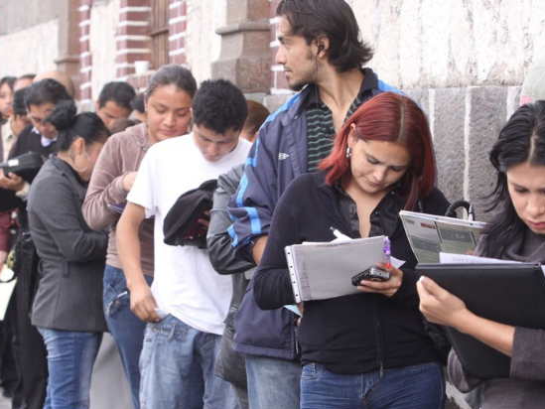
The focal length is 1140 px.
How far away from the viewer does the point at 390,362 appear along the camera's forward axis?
3343mm

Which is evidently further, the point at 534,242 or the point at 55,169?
the point at 55,169

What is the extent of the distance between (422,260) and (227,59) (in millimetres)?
5012

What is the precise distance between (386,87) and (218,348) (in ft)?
4.40

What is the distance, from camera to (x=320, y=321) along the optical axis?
3.38m

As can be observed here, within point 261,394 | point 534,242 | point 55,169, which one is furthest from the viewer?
point 55,169

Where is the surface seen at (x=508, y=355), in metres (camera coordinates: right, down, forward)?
(0.59, 0.38, 2.85)

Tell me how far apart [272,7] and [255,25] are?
303mm

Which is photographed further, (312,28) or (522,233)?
(312,28)

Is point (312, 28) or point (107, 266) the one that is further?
point (107, 266)

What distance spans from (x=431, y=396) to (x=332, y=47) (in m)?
1.22

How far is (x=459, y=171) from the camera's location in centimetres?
497

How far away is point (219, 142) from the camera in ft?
15.4

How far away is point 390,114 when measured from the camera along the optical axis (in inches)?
134

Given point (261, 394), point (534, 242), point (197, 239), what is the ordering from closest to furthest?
point (534, 242) → point (261, 394) → point (197, 239)

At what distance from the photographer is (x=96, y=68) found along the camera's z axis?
39.1 feet

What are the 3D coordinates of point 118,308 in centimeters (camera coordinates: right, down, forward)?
(-70, 47, 516)

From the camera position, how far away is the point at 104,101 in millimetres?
7715

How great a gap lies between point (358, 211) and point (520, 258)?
0.64 metres

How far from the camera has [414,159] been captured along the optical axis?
3.44 metres

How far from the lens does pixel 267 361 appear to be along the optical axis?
3.66 meters

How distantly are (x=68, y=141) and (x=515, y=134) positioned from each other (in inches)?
127

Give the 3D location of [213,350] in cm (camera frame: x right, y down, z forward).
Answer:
(-24, 59, 461)
